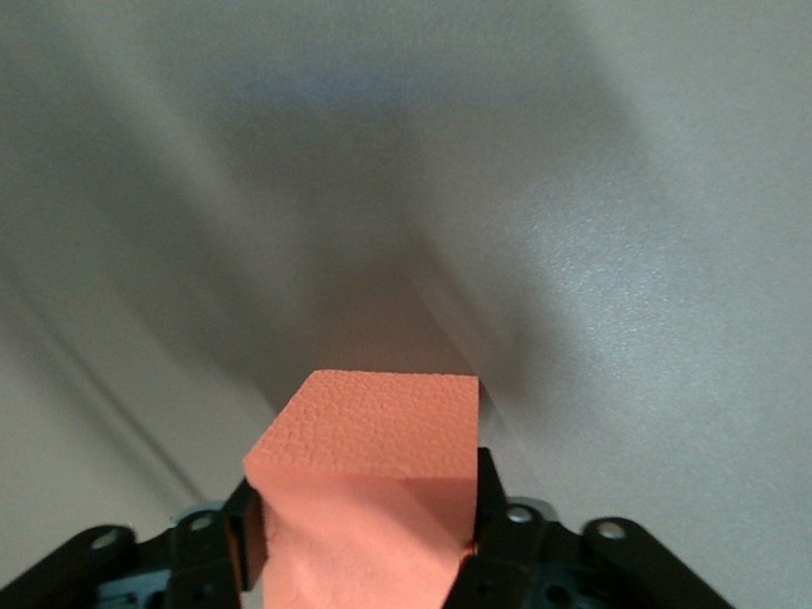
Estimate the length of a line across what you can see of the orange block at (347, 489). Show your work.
True size ≈ 5.6 cm
Opposite edges: (258, 489), (475, 489)
Apparent size = 475 - 258 = 217 px
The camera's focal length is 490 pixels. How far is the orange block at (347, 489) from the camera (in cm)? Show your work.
Depth = focal length * true size / apparent size = 490 * 5.6 / 217 = 12.6 cm
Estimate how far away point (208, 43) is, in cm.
15.6
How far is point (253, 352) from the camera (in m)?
0.181
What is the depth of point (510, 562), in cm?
9.7
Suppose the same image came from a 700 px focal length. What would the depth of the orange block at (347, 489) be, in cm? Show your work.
Depth = focal length * true size / apparent size = 700 * 5.6 / 217 = 18.1 cm
